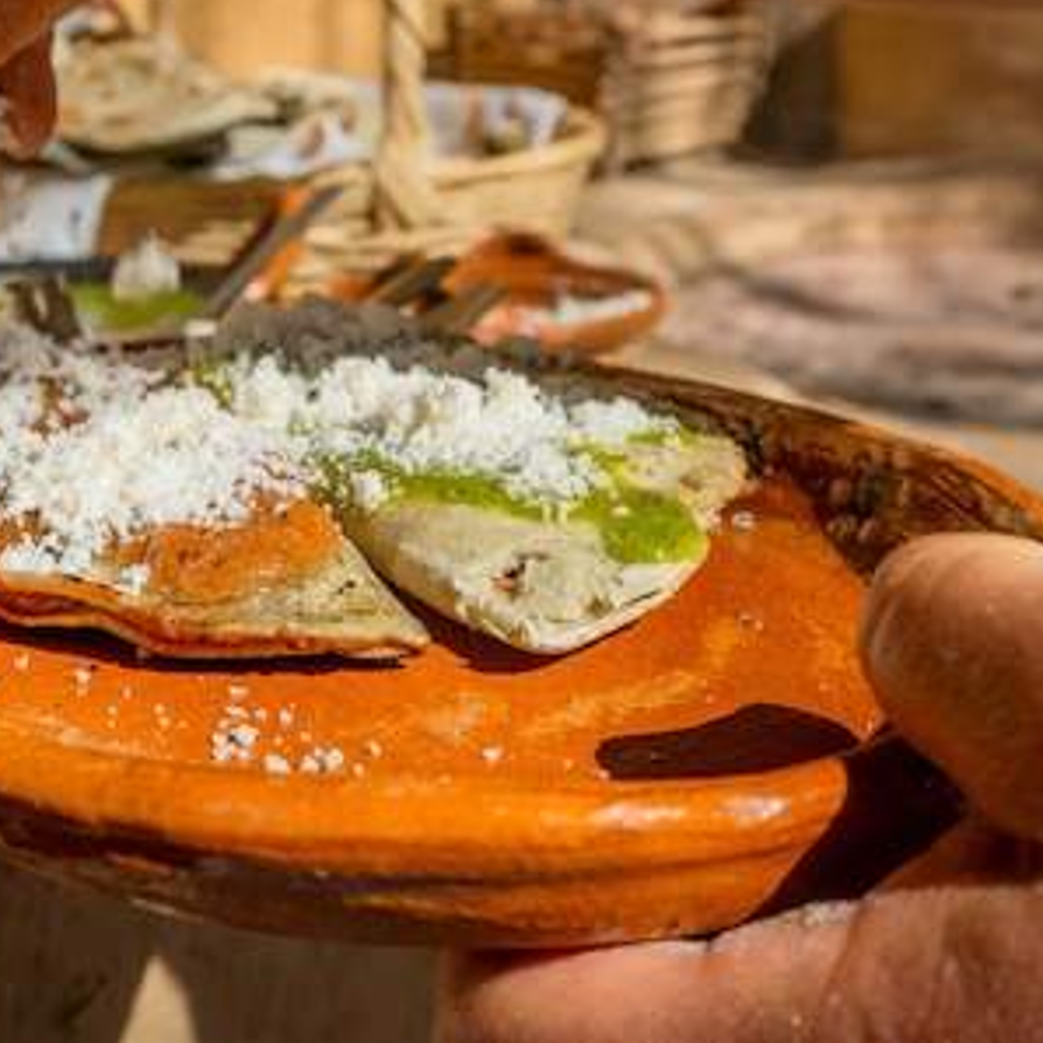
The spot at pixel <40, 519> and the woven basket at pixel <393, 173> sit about 43.5 cm from each other.
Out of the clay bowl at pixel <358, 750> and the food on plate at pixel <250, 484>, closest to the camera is the clay bowl.
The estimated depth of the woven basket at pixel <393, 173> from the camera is 82.3 cm.
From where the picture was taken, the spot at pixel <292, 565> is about 39.5 cm away.
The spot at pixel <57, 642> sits 39.1 cm from the camera.
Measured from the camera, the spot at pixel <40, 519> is 40.5 cm away.
